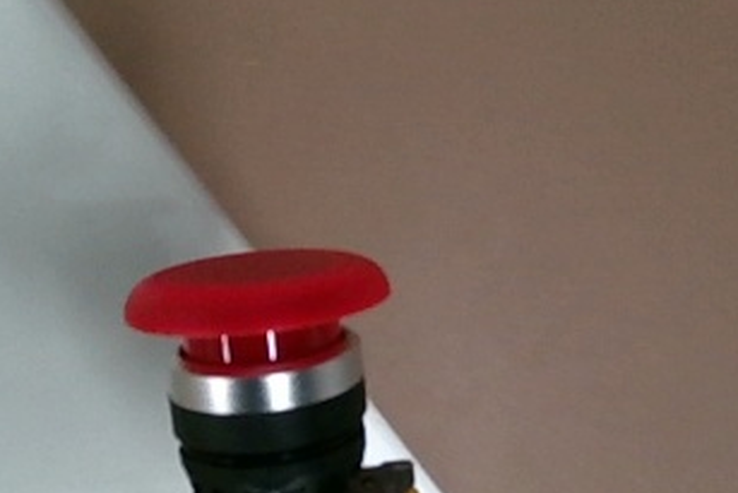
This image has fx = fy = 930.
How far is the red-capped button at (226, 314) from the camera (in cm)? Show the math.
Real span ≈ 3.9 cm
Edges: (134, 326), (389, 294)
Span in pixels = √((389 − 134)² + (326 − 294)²) = 257 px
Depth = focal length × real span ÷ span in pixels = 930 × 3.9 ÷ 257 = 14.1 cm
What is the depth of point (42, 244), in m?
0.265
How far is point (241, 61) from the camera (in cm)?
39.9
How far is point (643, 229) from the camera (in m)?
0.414
